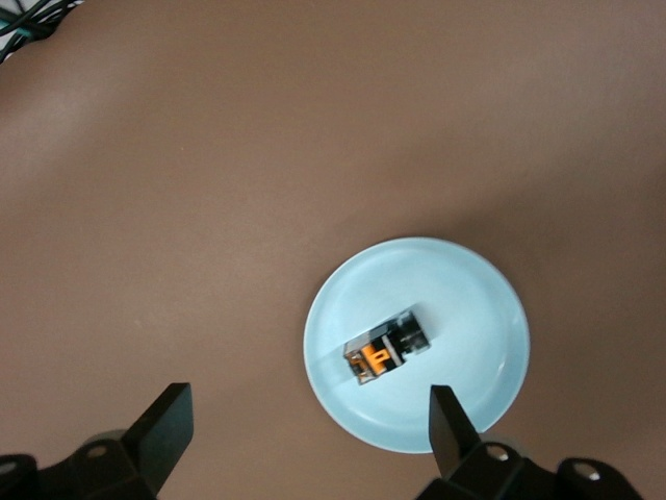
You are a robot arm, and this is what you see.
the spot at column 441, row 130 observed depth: 0.33 m
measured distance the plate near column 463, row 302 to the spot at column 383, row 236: 0.09 m
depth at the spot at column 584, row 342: 0.34 m
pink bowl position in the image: pink bowl not found
